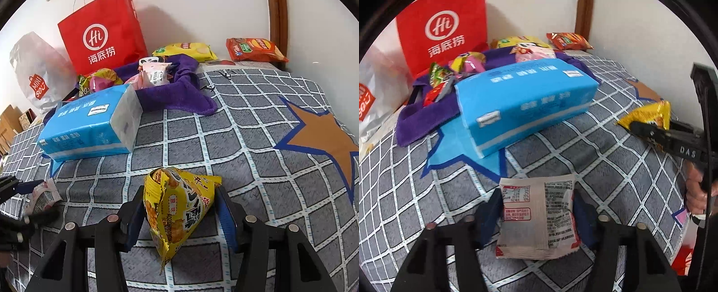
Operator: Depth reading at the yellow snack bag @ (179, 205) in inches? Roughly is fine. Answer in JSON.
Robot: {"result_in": 3}
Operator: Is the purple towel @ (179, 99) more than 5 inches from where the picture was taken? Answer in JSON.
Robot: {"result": true}
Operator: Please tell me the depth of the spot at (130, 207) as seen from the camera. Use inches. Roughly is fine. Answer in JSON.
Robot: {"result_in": 3}
